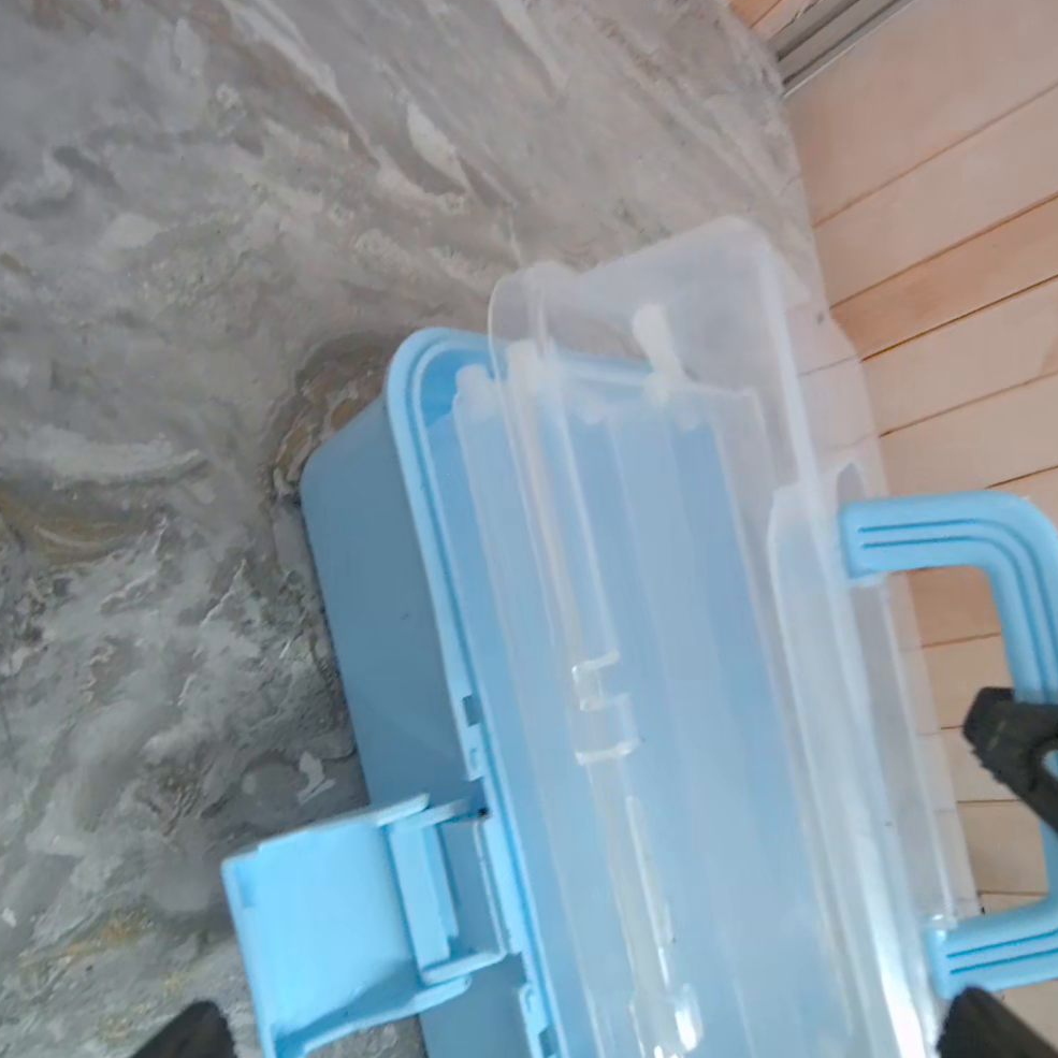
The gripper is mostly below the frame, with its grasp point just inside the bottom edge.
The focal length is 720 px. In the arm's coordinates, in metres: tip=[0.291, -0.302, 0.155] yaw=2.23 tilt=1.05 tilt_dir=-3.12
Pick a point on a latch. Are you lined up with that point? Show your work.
Latch: at (333, 917)
Going straight down, the gripper lands at: (266, 972)
Offset right in the picture: about 0.012 m
Offset up in the picture: about 0.010 m
Picture right, in the arm's axes = (cos(yaw), sin(yaw)) = (cos(2.23), sin(2.23)) = (-0.612, 0.790)
Picture up, in the arm's axes = (-sin(yaw), cos(yaw)) = (-0.790, -0.612)
Move = offset right * picture right + offset up * picture up = 0.012 * (-0.612, 0.790) + 0.010 * (-0.790, -0.612) = (-0.015, 0.003) m
New position = tip + move = (0.291, -0.302) + (-0.015, 0.003) = (0.276, -0.299) m
Length of the move = sqrt((-0.015)^2 + 0.003^2) = 0.015 m
Lined up (within 0.02 m)? 0.015 < 0.02, so yes
